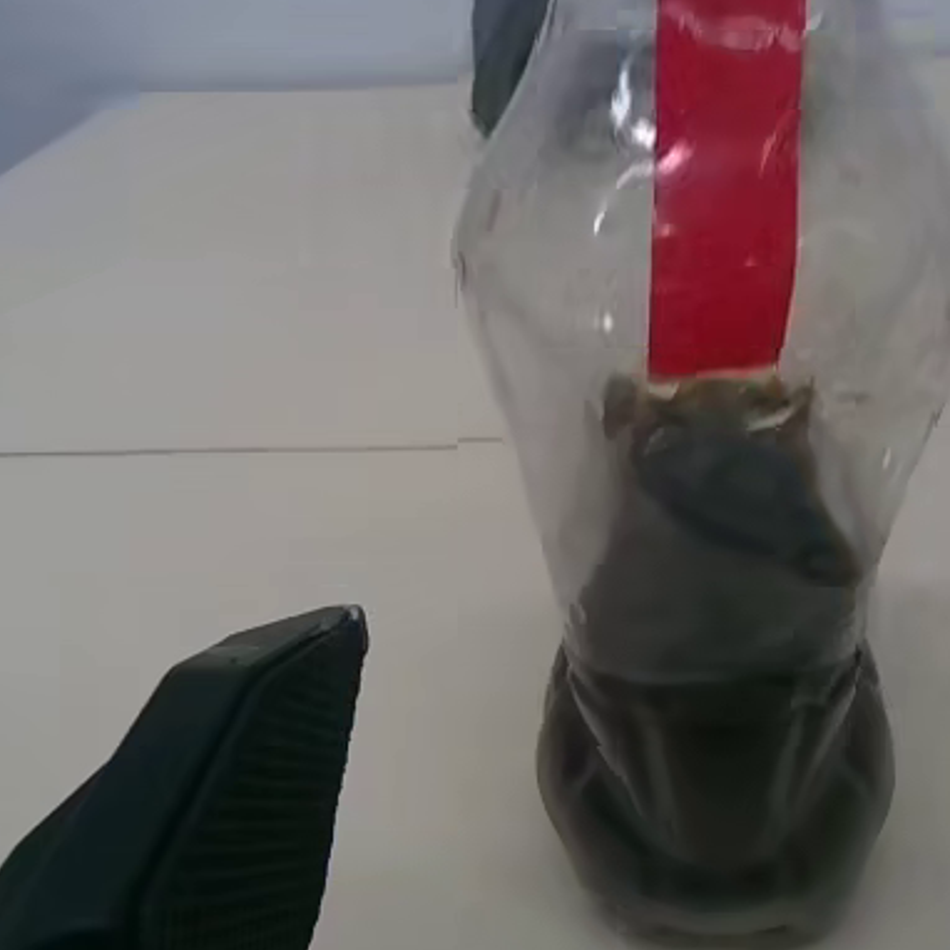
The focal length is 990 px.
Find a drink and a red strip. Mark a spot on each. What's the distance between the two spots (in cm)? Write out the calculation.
Drink: pixel (712, 744), depth ≈ 11.8 cm
Red strip: pixel (722, 147), depth ≈ 8.3 cm
Gap in the image plane ≈ 5.8 cm
Depth gap = 11.8 − 8.3 = 3.5 cm
Straight-line distance = √(gap in the image plane² + depth gap²) = √(5.8² + 3.5²) = 6.8 cm
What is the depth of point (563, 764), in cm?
14.5
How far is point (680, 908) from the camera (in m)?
0.137
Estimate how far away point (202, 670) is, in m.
0.076
